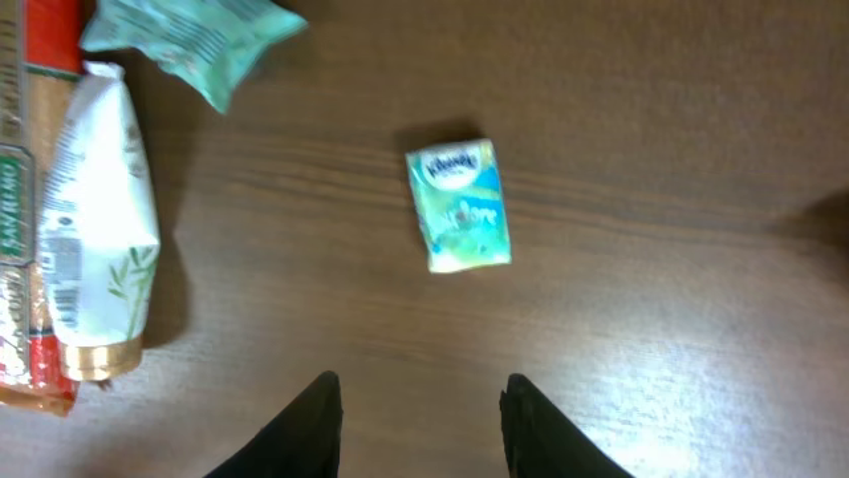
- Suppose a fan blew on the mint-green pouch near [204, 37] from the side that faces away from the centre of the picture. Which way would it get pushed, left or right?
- Right
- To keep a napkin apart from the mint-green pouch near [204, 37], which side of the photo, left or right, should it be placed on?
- Right
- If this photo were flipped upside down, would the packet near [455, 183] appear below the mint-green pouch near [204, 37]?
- No
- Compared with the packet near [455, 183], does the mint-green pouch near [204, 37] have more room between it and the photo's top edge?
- No
